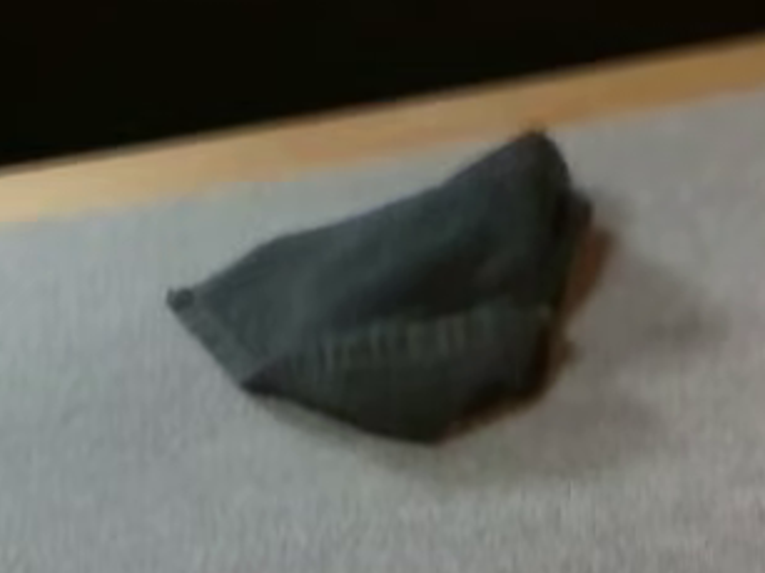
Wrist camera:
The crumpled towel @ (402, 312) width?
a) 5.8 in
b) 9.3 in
a)
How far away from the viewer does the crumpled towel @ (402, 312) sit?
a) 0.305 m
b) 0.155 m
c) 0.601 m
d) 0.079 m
c)
